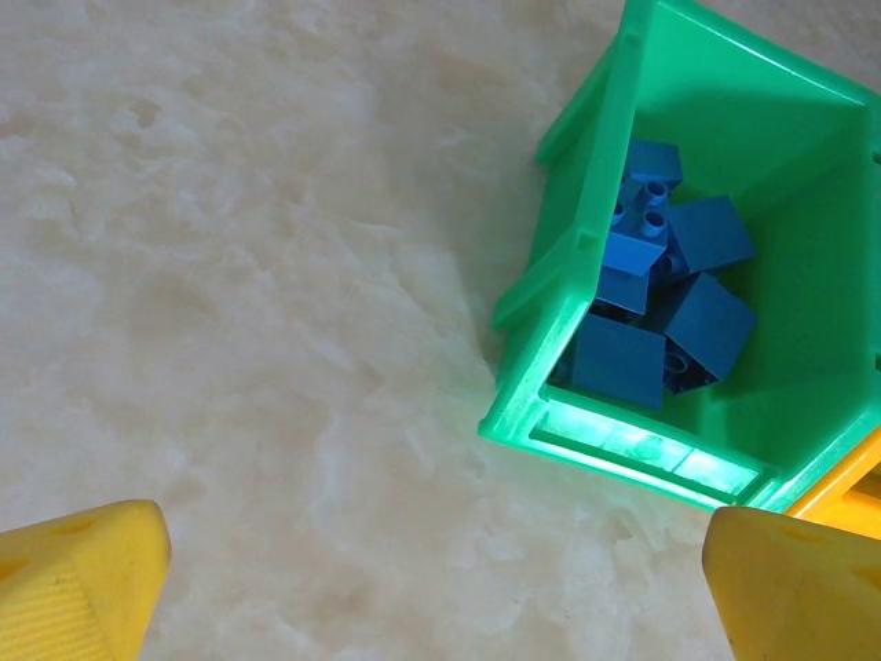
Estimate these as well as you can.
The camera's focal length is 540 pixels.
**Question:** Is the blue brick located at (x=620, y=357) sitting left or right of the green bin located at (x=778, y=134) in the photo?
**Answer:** left

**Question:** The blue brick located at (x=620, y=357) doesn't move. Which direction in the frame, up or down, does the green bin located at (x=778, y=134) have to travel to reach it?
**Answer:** down

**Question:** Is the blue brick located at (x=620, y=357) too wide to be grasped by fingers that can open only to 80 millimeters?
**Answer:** no

